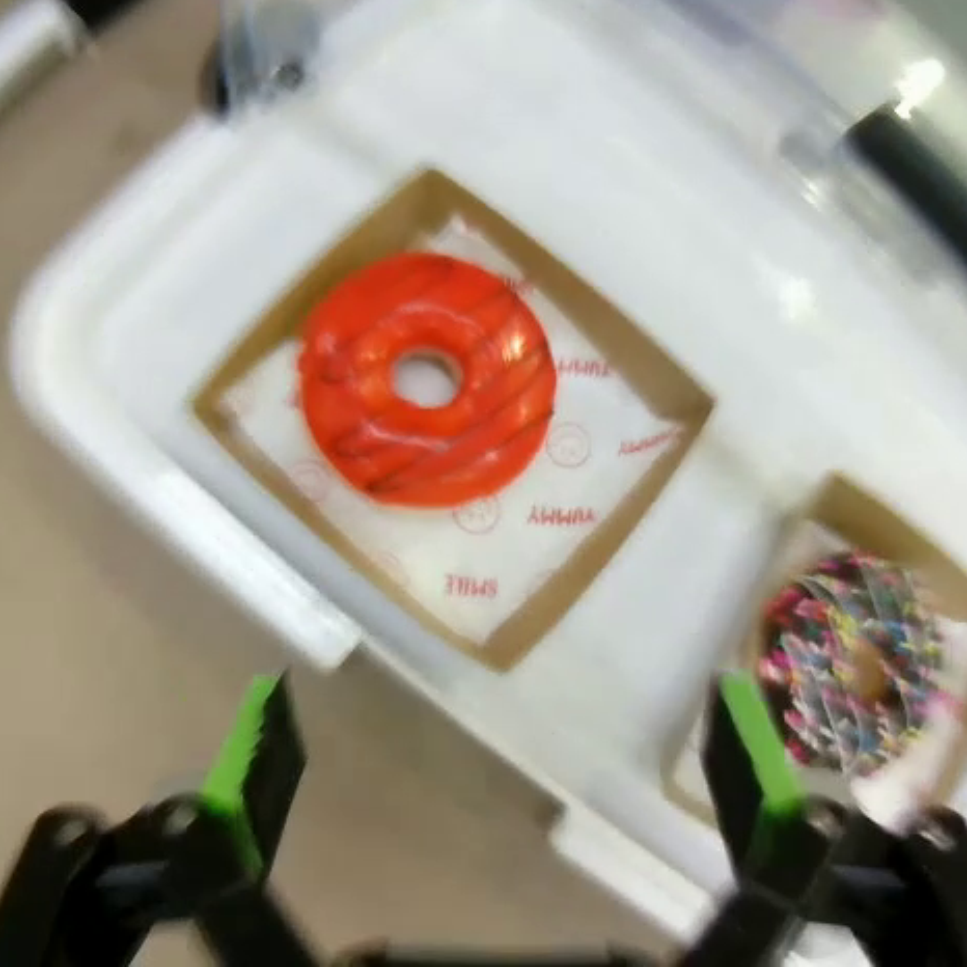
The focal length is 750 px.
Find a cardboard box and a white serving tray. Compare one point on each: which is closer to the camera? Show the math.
Cardboard box: at (418, 210), depth ≈ 26.9 cm
White serving tray: at (839, 364), depth ≈ 31.1 cm
Depths: 26.9 < 31.1
Closer: cardboard box
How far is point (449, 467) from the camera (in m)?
0.248
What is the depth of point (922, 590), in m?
0.265
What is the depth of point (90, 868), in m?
0.087
